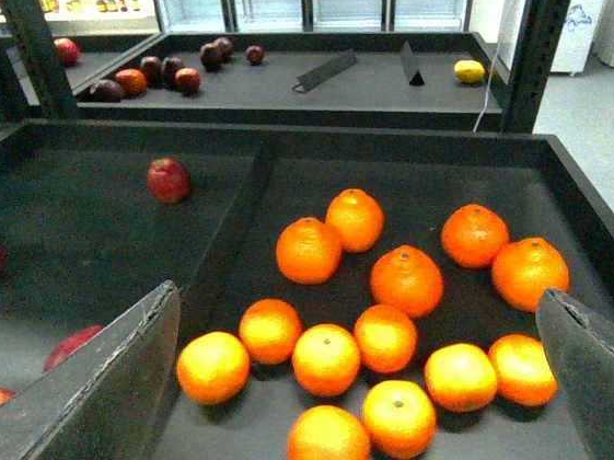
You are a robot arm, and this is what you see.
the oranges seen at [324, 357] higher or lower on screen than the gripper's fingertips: lower
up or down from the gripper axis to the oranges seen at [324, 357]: down
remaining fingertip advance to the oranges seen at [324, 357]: 25 centimeters
